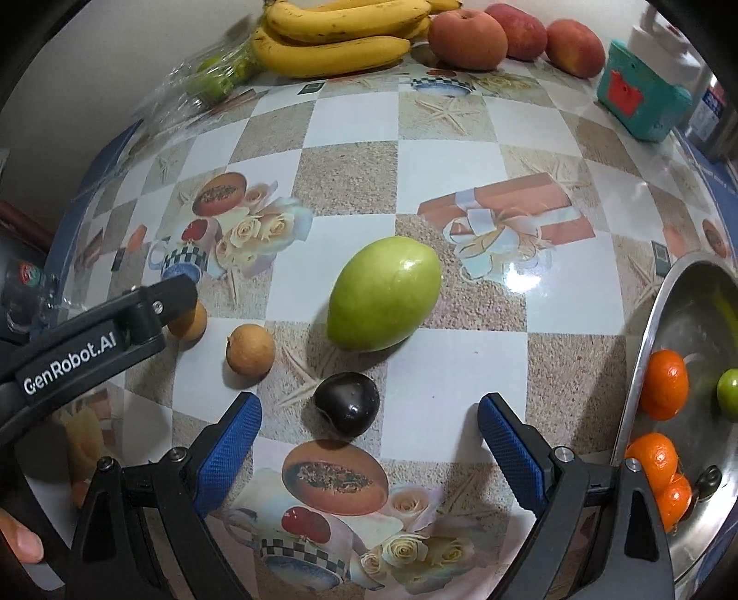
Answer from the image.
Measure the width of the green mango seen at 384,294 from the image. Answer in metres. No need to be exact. Approx. 0.04 metres
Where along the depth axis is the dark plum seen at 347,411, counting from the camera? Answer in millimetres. Approx. 107 millimetres
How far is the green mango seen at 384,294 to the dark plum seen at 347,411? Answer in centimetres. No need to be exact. Approx. 5 centimetres
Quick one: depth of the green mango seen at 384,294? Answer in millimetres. Approx. 100 millimetres
